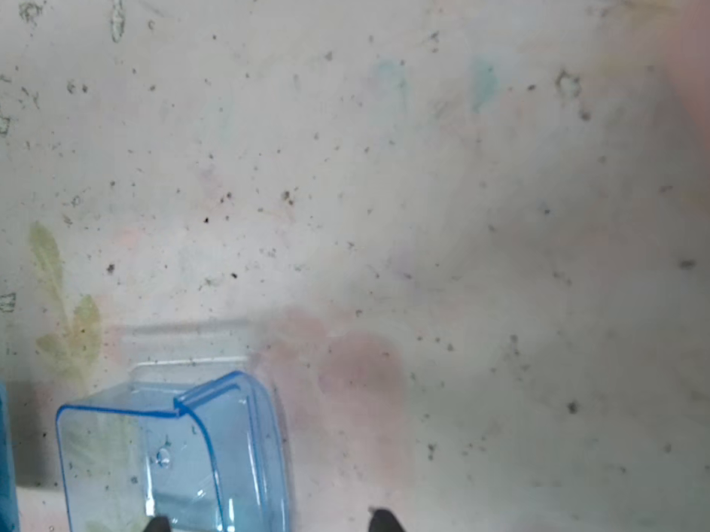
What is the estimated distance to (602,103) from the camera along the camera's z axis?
109 mm

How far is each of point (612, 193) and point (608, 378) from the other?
3.5 cm

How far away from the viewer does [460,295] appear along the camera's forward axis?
121 mm

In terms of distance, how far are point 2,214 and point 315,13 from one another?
134mm

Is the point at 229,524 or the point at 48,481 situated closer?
the point at 229,524

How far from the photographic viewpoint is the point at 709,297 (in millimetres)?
108

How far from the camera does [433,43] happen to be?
0.385ft

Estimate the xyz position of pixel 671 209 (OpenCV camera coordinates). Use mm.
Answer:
(58, -10, 108)

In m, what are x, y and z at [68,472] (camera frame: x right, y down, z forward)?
(-0.104, 0.070, 0.169)

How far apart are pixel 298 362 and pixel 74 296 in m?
0.085

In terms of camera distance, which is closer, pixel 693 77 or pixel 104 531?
pixel 693 77

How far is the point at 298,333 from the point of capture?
5.31 inches

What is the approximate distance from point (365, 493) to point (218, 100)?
10.5 cm

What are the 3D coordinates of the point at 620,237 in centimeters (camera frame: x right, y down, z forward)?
(5.1, -0.5, 11.1)

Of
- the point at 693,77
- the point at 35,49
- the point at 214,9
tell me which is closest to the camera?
the point at 693,77

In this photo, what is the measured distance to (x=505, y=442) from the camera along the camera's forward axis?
0.122m

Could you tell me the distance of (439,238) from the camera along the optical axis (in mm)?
122

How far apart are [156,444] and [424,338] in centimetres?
9.2

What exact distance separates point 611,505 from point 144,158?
0.141m

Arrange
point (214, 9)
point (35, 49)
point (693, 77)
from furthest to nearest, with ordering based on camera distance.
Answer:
1. point (35, 49)
2. point (214, 9)
3. point (693, 77)

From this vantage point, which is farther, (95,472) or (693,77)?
(95,472)

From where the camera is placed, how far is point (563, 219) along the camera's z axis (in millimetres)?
114

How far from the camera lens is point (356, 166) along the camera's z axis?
12.6 centimetres
